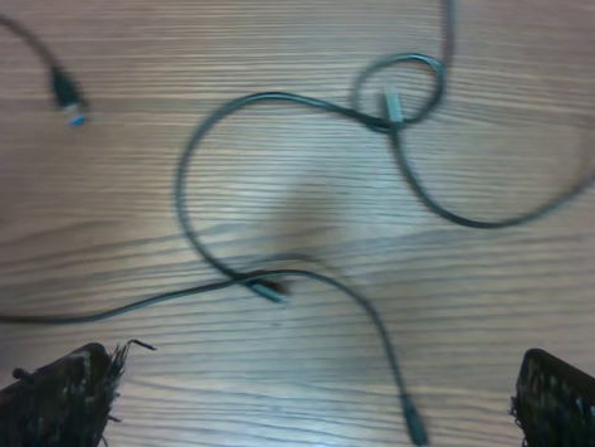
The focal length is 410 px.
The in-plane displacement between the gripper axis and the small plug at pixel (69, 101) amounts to seven inches left and one inch up.
